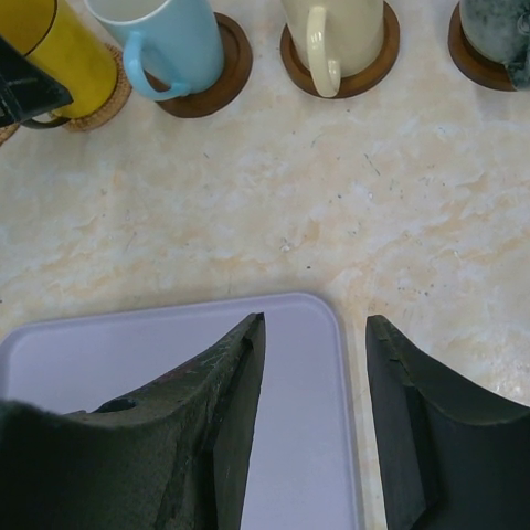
**Question:** You're trying to reach the yellow cup at (45,30). Move left or right?
**Answer:** left

**Question:** Moving forward 40 cm along where it's aimed, does the hand stay short of the yellow cup at (45,30)? Return a boolean.
**Answer:** False

